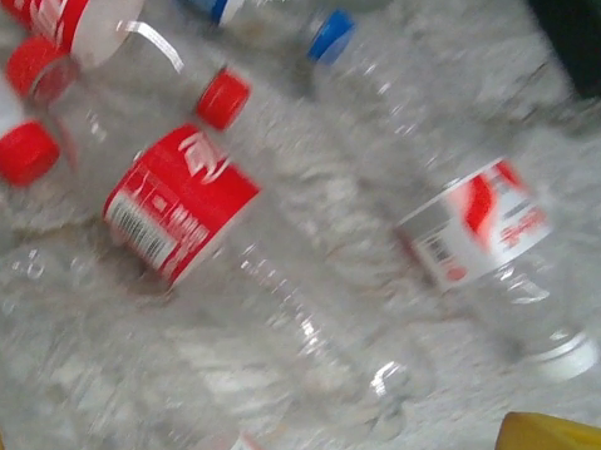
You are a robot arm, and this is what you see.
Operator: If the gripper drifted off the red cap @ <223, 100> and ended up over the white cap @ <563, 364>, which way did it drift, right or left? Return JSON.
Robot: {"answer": "right"}
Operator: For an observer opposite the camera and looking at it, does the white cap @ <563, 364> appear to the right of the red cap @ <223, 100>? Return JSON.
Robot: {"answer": "no"}
